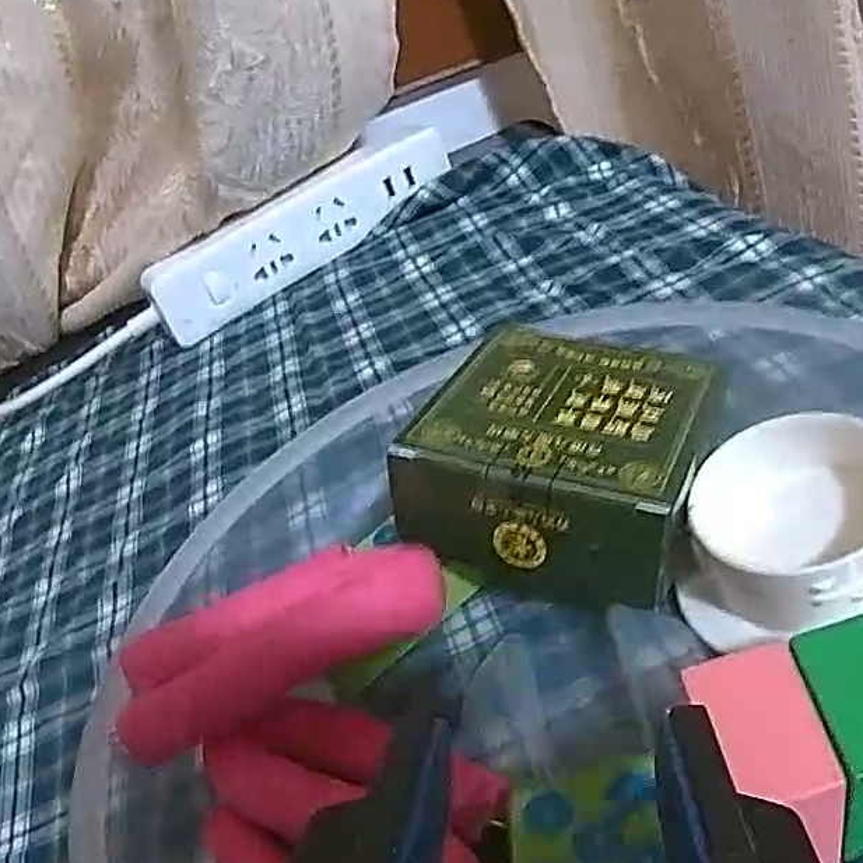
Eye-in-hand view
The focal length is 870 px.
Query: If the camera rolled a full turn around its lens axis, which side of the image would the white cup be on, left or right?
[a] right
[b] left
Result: [a] right
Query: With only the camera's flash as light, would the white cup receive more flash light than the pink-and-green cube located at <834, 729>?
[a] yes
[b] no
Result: [b] no
